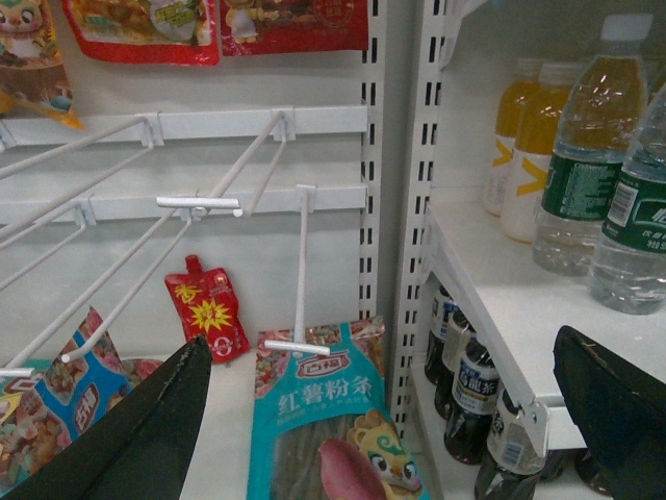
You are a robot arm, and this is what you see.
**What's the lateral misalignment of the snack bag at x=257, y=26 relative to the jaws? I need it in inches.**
For the snack bag at x=257, y=26: 3.6 in to the left.

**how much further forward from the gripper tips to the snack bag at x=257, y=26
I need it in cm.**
39.8 cm from the fingertips.

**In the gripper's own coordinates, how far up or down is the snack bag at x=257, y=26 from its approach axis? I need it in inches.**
The TCP, moving up or down in the end effector's frame to center on the snack bag at x=257, y=26, needs to go 2.4 in up.

